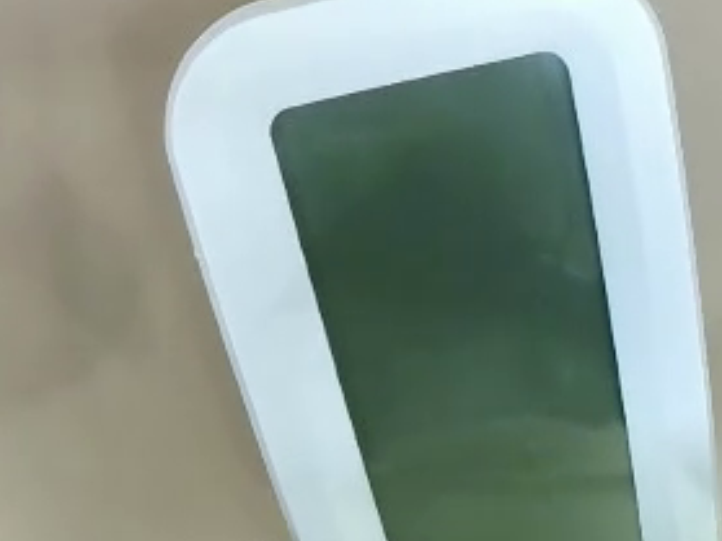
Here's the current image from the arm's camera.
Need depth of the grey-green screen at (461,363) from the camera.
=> approx. 13.4 cm
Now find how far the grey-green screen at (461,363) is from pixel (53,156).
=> approx. 8.8 cm
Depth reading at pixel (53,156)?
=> approx. 17.0 cm
